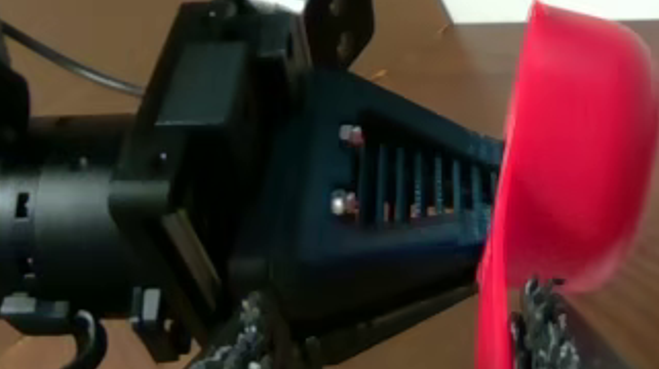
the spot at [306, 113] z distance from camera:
16.7 cm
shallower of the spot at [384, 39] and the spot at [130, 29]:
the spot at [130, 29]
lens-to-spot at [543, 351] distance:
7.9 cm
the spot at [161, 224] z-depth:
13.5 cm
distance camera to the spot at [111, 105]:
86.7 cm
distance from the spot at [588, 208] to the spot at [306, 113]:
7.5 cm
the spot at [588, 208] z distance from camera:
11.9 cm
